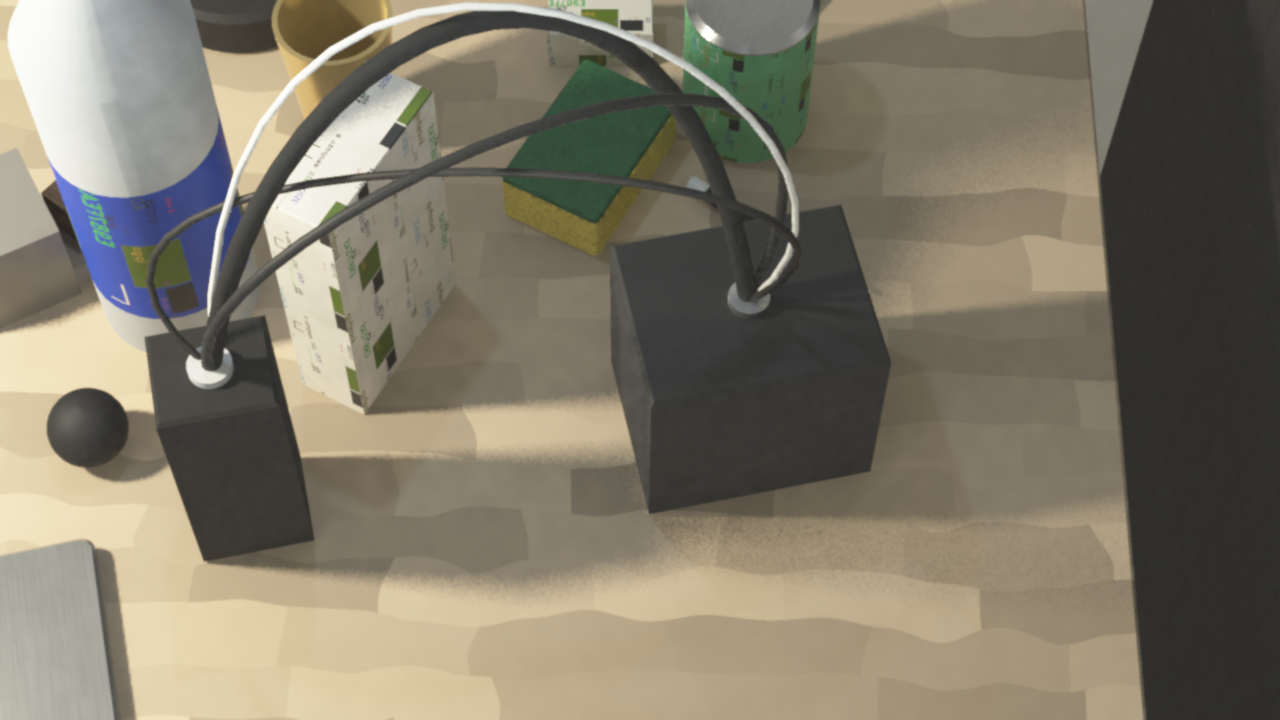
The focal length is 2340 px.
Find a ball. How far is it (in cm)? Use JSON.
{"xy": [87, 427], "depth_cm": 122.2}
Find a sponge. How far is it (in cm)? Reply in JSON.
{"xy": [589, 151], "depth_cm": 131.4}
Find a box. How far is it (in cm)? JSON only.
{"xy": [372, 256], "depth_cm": 118.3}
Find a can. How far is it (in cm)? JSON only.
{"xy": [752, 69], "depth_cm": 127.7}
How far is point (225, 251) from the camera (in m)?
1.238
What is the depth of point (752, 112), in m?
1.055
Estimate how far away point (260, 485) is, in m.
1.168
